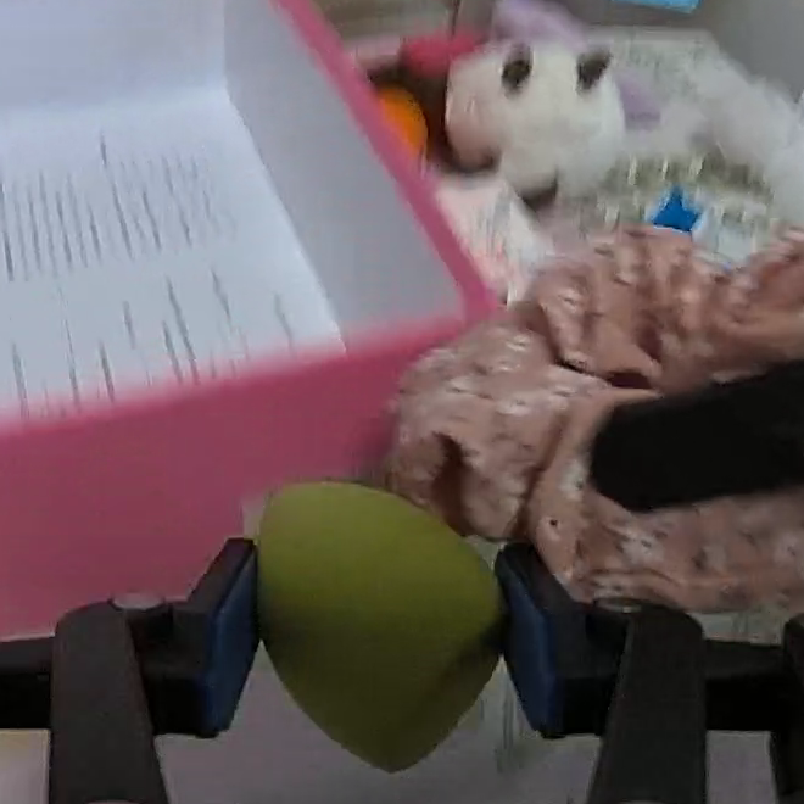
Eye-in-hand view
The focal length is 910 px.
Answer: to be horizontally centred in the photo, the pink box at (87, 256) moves right.
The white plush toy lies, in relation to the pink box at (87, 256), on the right side of it in the image.
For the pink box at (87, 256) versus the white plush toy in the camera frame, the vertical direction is down.
